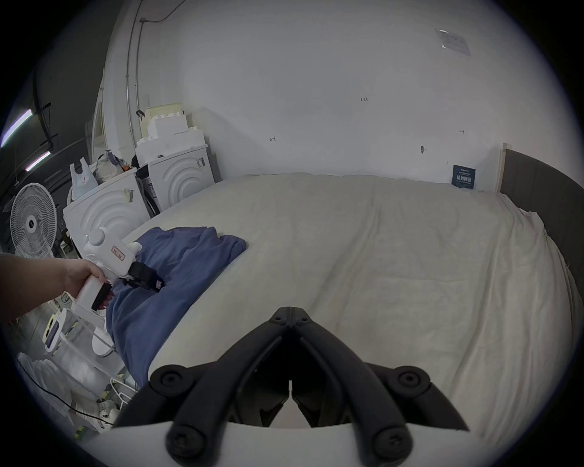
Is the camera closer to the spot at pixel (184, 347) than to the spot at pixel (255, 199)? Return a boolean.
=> True
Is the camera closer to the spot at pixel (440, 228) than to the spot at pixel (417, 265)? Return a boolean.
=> False
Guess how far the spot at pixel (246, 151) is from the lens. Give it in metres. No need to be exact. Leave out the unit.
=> 1.24
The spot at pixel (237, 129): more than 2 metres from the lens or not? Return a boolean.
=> False
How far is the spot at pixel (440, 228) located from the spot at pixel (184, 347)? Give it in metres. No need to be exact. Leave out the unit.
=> 0.62
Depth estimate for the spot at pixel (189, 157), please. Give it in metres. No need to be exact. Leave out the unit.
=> 1.10
